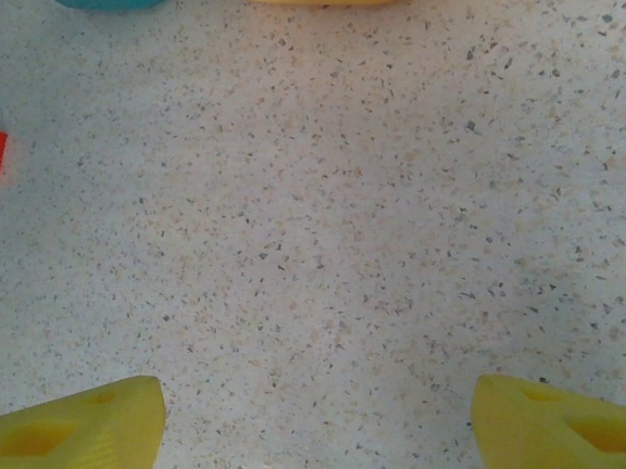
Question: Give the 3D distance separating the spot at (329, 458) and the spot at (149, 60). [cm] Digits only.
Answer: 25.5

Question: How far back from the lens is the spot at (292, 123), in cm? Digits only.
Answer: 21.4

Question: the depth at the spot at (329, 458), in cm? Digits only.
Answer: 17.9

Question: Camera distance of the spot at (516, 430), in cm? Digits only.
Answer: 7.5

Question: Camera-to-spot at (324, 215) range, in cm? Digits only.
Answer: 19.8

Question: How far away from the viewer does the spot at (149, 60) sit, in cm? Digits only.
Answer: 27.3

